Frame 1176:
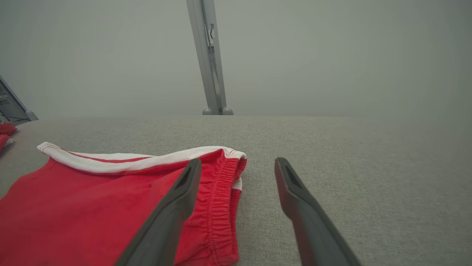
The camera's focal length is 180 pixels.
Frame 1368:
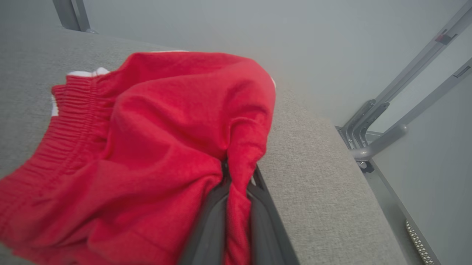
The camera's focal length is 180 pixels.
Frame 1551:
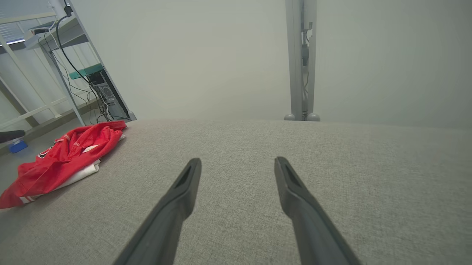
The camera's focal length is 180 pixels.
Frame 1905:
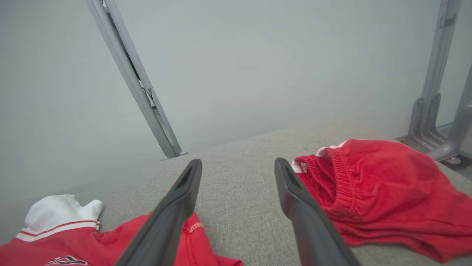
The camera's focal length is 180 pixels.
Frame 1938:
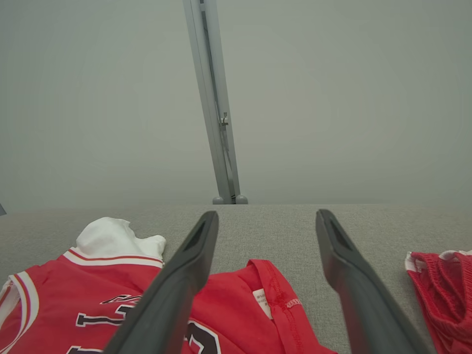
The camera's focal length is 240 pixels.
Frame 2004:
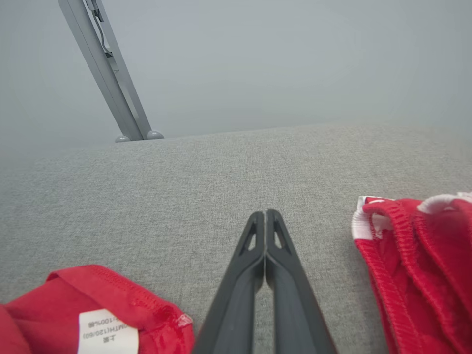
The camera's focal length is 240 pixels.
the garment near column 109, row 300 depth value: 12.2 cm
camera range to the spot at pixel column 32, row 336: 10.8 cm
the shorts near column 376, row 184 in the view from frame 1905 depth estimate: 16.7 cm
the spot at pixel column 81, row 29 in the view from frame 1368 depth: 48.8 cm
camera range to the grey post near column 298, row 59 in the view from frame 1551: 53.1 cm
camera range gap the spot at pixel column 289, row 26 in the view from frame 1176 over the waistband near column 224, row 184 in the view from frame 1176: 32.0 cm
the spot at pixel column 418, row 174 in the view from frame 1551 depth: 18.6 cm
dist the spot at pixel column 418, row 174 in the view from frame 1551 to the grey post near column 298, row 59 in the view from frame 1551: 45.1 cm
